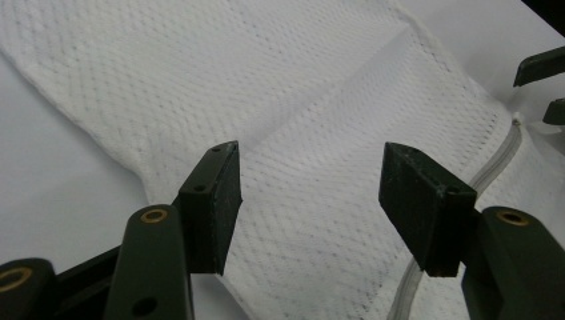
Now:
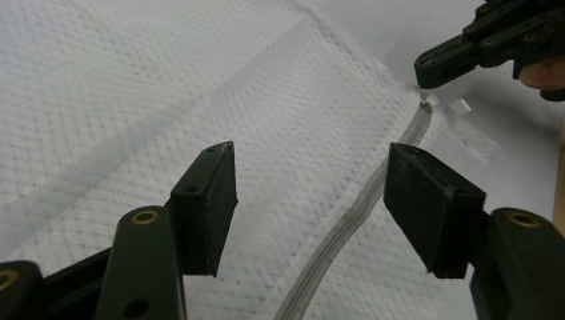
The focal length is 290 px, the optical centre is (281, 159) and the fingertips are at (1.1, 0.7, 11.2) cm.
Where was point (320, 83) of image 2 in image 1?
[421, 88]
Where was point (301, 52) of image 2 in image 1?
[403, 58]
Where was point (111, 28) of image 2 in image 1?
[253, 13]
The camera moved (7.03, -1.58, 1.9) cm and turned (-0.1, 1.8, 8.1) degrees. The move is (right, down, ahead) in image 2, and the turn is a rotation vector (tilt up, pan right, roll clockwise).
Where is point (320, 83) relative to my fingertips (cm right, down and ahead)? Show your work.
Match in image 1: (421, 88)
Lens distortion: small
Corrected for the turn = (421, 88) rotated by (0.1, -1.8, -8.1) degrees = (399, 70)
Shift in x = 399 − 320 = 79 px
Pixels from centre = 399 − 281 = 118 px
Depth = (focal length × move right − pixels from centre × move ahead) / shift = (290 × 7.03 − 118 × 1.9) / 79 = (2038.7 − 224.2) / 79 = 1814.5 / 79 = 23.0 cm
Right of the camera = (x − centre x) × depth / focal length = (320 − 281) × 23.0 / 290 = 3.1 cm
Down from the camera = (y − centre y) × depth / focal length = (83 − 159) × 23.0 / 290 = -6.0 cm
From the fingertips = (right, down, depth) − fingertips = (3.1, -6.0, 23.0) − (1.1, 0.7, 11.2) = (2.0, -6.7, 11.8) cm
Between the fingers? no
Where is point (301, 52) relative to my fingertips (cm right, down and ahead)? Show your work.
Match in image 1: (403, 58)
Lens distortion: small
Corrected for the turn = (403, 58) rotated by (0.1, -1.8, -8.1) degrees = (377, 43)
Shift in x = 377 − 301 = 76 px
Pixels from centre = 377 − 281 = 96 px
Depth = (focal length × move right − pixels from centre × move ahead) / shift = (290 × 7.03 − 96 × 1.9) / 76 = (2038.7 − 182.4) / 76 = 1856.3 / 76 = 24.4 cm
Right of the camera = (x − centre x) × depth / focal length = (301 − 281) × 24.4 / 290 = 1.7 cm
Down from the camera = (y − centre y) × depth / focal length = (52 − 159) × 24.4 / 290 = -9.0 cm
From the fingertips = (right, down, depth) − fingertips = (1.7, -9.0, 24.4) − (1.1, 0.7, 11.2) = (0.6, -9.7, 13.2) cm
Between the fingers? no
